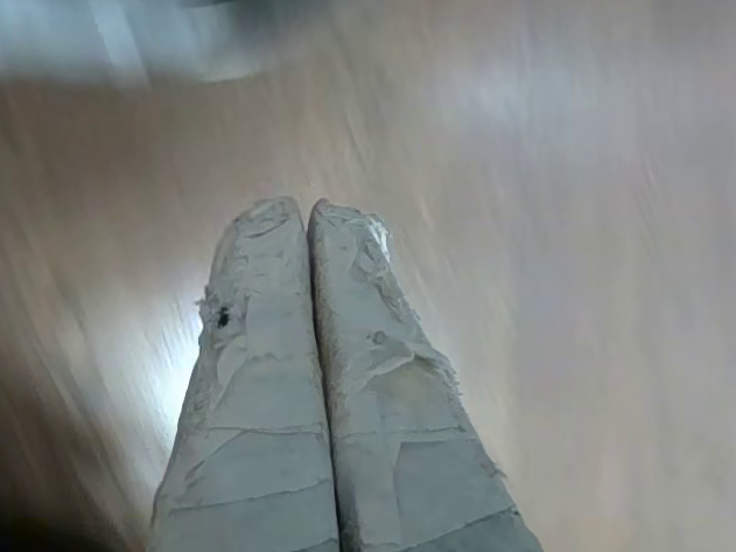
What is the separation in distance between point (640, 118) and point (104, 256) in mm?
488

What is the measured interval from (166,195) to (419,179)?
21.9 cm

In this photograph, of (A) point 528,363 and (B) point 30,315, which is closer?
(B) point 30,315

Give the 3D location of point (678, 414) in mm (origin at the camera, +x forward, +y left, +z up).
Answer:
(867, -324, -148)

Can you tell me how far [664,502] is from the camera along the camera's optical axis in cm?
91.6

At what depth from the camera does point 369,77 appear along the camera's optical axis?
2.030 ft

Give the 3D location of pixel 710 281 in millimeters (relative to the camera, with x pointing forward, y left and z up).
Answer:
(810, -333, -6)

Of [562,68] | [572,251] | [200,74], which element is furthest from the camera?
[572,251]

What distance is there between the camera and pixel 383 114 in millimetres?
635

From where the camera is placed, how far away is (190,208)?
2.004 ft

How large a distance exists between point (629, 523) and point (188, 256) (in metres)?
0.607

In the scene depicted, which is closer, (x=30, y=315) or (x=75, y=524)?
(x=30, y=315)

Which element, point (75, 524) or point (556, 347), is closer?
point (75, 524)

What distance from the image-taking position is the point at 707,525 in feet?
3.126

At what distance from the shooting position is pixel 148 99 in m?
0.568

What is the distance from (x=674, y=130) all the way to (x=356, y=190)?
30.0 centimetres

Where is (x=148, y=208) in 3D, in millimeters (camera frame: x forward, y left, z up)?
(599, 182, 56)

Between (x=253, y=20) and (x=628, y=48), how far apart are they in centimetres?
32.7

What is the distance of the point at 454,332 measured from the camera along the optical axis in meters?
0.740

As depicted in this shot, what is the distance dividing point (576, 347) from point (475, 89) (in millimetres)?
290

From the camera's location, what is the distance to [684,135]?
73.5 centimetres

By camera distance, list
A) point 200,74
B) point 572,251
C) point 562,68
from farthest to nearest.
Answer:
point 572,251, point 562,68, point 200,74

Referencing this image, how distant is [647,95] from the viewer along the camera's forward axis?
70.8 centimetres
